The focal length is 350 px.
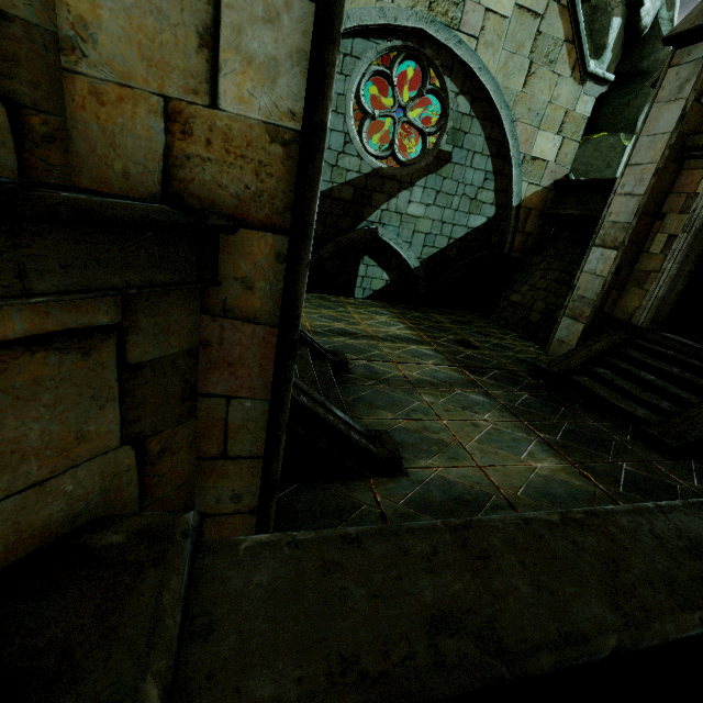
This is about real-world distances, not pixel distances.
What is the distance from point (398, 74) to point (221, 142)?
53.5 ft

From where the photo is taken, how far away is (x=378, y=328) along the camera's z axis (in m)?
8.34

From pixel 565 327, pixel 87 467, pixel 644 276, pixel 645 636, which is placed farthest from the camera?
pixel 565 327

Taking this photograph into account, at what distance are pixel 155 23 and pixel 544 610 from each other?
2.80m

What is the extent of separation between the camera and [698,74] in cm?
628

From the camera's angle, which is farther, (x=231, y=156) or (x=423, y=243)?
(x=423, y=243)

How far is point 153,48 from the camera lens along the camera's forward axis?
49.1 inches

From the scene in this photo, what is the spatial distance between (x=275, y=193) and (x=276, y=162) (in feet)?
0.40

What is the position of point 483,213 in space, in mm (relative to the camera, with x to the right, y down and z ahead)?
(4104, -4274, 10898)

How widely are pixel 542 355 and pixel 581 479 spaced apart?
17.3ft

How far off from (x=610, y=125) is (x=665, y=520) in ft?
67.4

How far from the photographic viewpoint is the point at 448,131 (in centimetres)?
968

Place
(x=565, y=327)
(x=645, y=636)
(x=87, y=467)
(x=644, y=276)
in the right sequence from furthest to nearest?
(x=565, y=327) → (x=644, y=276) → (x=645, y=636) → (x=87, y=467)

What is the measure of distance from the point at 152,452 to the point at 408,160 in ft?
33.9

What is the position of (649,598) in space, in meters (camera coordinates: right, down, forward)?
(1.48, 1.22, 1.75)

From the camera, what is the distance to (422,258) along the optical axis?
11.0 meters

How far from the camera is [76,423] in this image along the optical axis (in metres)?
1.33

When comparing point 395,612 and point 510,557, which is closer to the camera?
point 395,612

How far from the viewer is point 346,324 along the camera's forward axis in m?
8.19

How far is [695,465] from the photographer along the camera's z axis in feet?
16.7

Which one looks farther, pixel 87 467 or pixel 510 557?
pixel 510 557

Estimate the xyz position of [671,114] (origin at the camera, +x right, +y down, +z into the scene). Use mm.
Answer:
(6063, -4483, 6656)

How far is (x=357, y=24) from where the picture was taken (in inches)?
321
